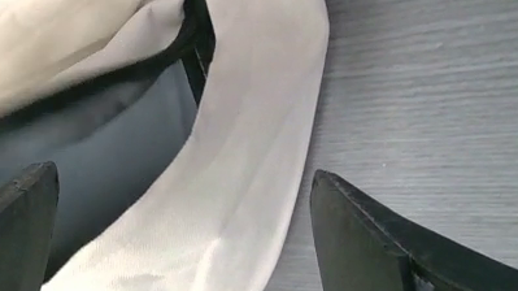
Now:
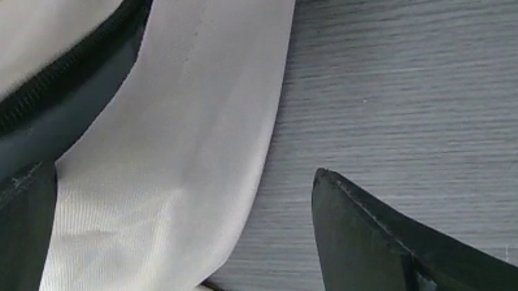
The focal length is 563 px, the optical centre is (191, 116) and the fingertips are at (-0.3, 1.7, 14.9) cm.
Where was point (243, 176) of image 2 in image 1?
[273, 228]
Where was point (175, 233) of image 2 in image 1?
[213, 277]
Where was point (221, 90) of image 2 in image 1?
[259, 152]
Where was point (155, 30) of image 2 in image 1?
[206, 110]
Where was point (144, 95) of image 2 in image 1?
[195, 163]
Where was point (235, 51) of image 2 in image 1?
[273, 119]
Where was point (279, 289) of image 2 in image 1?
out of view
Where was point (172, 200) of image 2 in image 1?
[211, 249]
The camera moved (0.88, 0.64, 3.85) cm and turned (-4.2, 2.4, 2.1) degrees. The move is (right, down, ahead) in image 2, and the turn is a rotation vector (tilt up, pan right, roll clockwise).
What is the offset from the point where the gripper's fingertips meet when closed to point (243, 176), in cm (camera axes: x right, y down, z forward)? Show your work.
Match in image 1: (273, 228)
Lens distortion: small
With the camera's turn undone = (273, 228) rotated by (4.2, -2.4, -2.1) degrees = (251, 183)
Shift in x = 251 − 243 = 8 px, too small to triangulate
Estimated depth ≈ 22.5 cm
Right of the camera = (x − centre x) × depth / focal length = (243 − 191) × 22.5 / 563 = 2.1 cm
Down from the camera = (y − centre y) × depth / focal length = (176 − 116) × 22.5 / 563 = 2.4 cm
From the fingertips = (right, down, depth) − fingertips = (2.1, 2.4, 22.5) − (-0.3, 1.7, 14.9) = (2.4, 0.7, 7.6) cm
Between the fingers? no
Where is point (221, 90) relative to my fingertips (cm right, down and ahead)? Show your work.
Match in image 1: (259, 152)
Lens distortion: small
With the camera's turn undone = (259, 152) rotated by (4.2, -2.4, -2.1) degrees = (236, 109)
Shift in y = 109 − 90 = 19 px
Pixels from centre = 109 − 116 = -7 px
Depth = (focal length × move down − pixels from centre × move ahead) / shift = (563 × 0.64 − (-7) × 3.85) / 19 = (360.32 − (-26.95)) / 19 = 387.27 / 19 = 20.4 cm
Right of the camera = (x − centre x) × depth / focal length = (221 − 191) × 20.4 / 563 = 1.1 cm
Down from the camera = (y − centre y) × depth / focal length = (90 − 116) × 20.4 / 563 = -0.9 cm
From the fingertips = (right, down, depth) − fingertips = (1.1, -0.9, 20.4) − (-0.3, 1.7, 14.9) = (1.4, -2.6, 5.5) cm
Between the fingers? no
